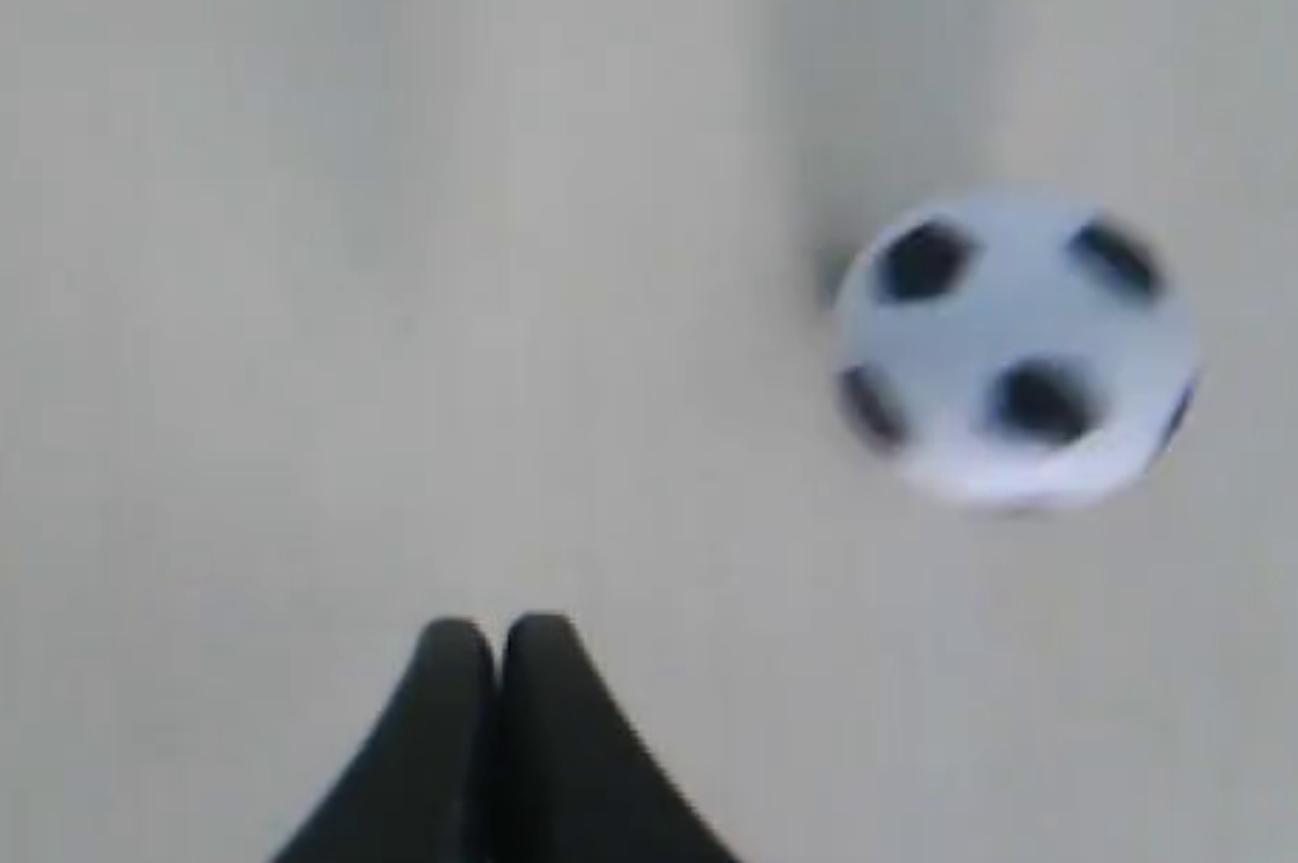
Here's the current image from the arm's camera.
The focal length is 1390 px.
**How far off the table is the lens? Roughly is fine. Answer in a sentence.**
It's 0.13 m up.

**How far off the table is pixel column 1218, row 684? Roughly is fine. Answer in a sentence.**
Its height is 0.00 m.

